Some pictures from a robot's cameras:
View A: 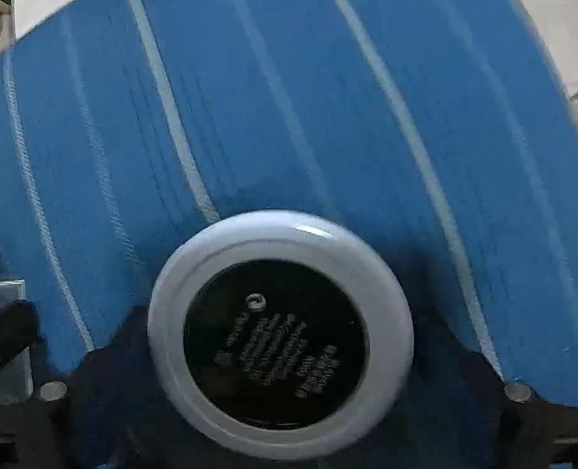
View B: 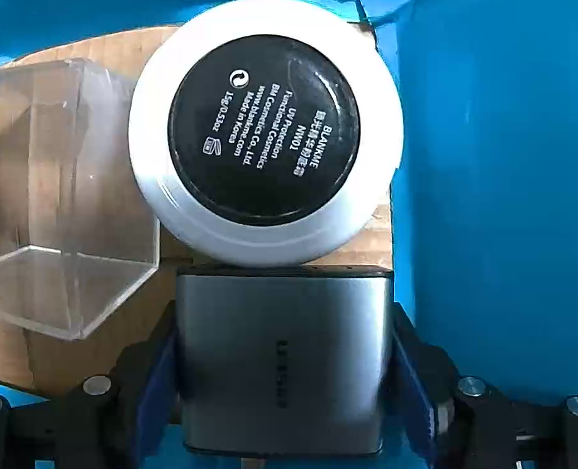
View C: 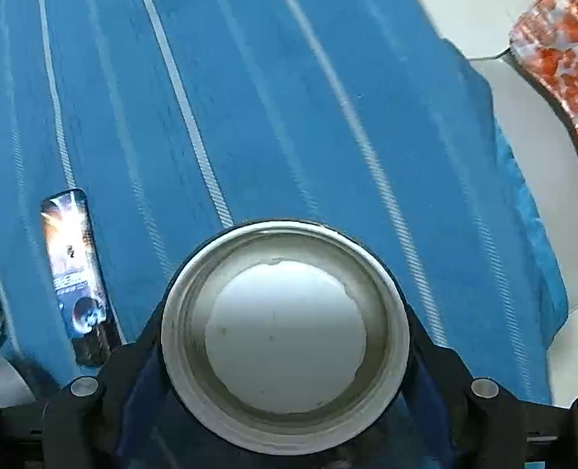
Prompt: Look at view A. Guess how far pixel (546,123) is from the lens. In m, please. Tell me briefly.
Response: It's about 0.097 m away.

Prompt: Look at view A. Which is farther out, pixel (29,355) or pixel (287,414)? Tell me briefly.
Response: Pixel (29,355) is more distant.

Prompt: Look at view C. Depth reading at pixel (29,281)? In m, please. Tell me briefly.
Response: Estimated at 0.163 m.

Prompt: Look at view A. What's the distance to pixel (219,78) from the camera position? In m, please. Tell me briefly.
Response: Close to 0.107 m.

